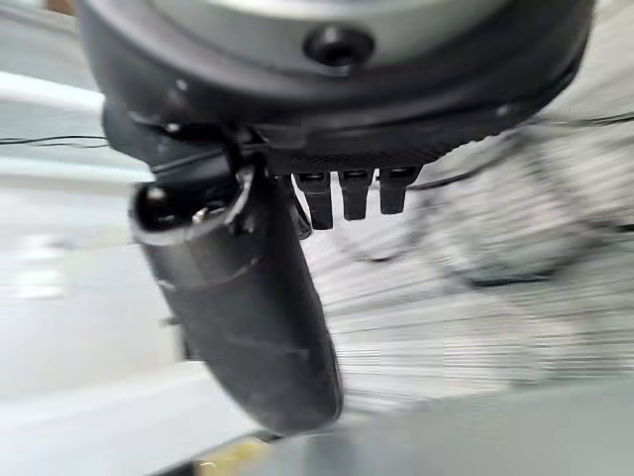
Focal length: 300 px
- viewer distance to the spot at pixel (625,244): 17.3 centimetres
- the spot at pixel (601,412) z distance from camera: 18.2 centimetres
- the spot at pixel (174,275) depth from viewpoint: 5.8 centimetres
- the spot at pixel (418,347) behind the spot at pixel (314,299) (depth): 20.5 centimetres
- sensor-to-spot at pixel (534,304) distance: 21.0 centimetres
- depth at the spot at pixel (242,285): 6.1 centimetres
